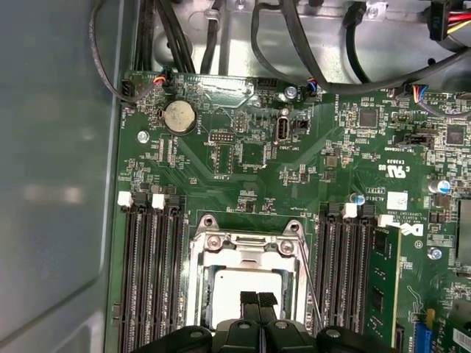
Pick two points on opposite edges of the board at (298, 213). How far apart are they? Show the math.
Physical size ≈ 22.5 cm
Opposite edges: (115, 213), (458, 213)
Size in the image = 458 − 115 = 343 px
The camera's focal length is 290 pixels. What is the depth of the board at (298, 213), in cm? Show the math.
Distance = focal length × physical size ÷ size in the image = 290 × 22.5 ÷ 343 = 19.0 cm
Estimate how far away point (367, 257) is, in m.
0.184
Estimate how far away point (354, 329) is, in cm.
18.5
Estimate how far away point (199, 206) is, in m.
0.190
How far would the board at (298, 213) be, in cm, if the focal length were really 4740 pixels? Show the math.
Distance = focal length × physical size ÷ size in the image = 4740 × 22.5 ÷ 343 = 310.9 cm
